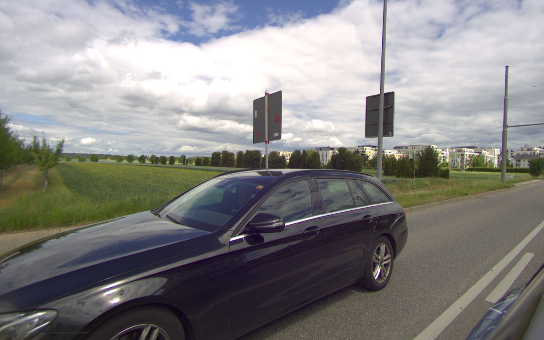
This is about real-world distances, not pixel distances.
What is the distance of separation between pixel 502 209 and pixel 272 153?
62865 mm

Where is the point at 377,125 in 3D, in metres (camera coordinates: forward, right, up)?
(11.16, 4.10, 1.66)

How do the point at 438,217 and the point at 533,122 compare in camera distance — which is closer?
the point at 438,217

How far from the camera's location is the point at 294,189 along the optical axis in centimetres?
319

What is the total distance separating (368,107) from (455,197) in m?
5.71

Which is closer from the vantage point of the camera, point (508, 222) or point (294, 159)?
point (508, 222)

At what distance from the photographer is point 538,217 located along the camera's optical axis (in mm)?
8832

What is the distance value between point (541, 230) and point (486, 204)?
4.93 metres

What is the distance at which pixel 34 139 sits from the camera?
20.9m

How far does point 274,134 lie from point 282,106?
0.59 metres

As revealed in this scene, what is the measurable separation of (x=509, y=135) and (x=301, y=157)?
41294mm

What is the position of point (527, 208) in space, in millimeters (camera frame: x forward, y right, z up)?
(10846, 9576, -1393)

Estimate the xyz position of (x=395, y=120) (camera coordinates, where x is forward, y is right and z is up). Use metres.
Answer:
(10.57, 4.56, 1.76)

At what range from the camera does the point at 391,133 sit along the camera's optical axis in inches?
420

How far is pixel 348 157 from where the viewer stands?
54770mm

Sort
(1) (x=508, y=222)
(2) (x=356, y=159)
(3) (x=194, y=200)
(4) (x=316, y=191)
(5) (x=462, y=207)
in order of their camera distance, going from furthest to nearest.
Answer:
1. (2) (x=356, y=159)
2. (5) (x=462, y=207)
3. (1) (x=508, y=222)
4. (3) (x=194, y=200)
5. (4) (x=316, y=191)

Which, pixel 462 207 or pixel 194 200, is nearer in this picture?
pixel 194 200

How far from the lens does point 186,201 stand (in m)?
3.53

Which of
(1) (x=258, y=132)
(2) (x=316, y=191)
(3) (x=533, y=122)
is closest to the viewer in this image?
(2) (x=316, y=191)

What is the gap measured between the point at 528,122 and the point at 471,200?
20.1m

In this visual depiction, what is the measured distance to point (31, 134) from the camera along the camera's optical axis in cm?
2076

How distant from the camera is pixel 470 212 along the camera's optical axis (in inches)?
380

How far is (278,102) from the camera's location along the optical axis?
19.9ft
